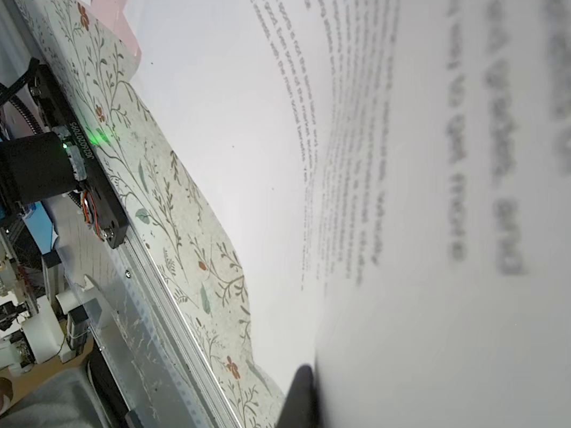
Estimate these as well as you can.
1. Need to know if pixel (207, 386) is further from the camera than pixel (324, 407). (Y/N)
Y
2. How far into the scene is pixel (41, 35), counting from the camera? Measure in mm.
386 millimeters
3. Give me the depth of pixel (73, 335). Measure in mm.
910 millimeters
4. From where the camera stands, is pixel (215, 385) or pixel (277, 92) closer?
Pixel (277, 92)
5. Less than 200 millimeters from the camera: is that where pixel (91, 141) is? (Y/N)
N
